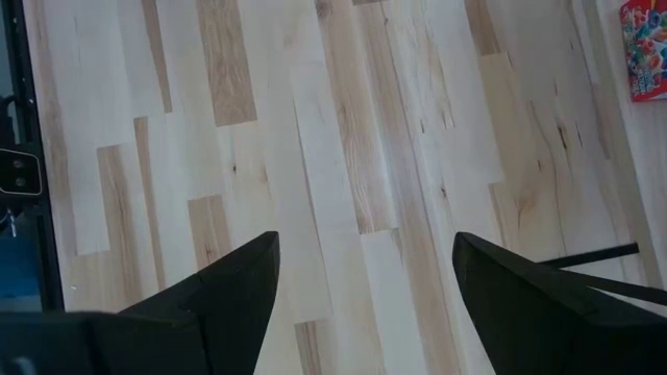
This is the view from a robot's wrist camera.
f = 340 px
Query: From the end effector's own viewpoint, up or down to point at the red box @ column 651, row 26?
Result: Camera frame says up.
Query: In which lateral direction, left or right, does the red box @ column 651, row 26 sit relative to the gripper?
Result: Right for the red box @ column 651, row 26.
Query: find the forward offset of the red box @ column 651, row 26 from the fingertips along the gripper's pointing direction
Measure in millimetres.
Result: About 153 millimetres along the axis.
